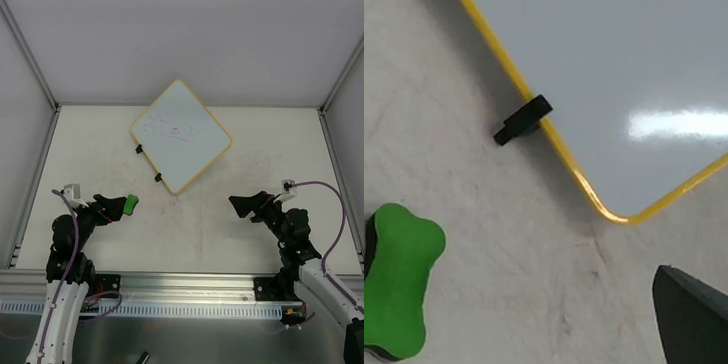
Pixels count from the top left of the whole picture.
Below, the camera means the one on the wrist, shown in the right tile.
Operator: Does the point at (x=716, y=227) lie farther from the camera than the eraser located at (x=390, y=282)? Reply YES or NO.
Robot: YES
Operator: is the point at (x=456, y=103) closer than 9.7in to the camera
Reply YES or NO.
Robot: NO
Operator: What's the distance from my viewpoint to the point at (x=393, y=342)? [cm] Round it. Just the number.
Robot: 23
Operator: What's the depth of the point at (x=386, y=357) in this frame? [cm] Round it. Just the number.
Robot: 23
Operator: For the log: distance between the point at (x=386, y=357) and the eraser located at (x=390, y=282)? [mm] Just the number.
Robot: 34
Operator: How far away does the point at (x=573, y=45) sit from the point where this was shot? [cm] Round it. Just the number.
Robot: 36
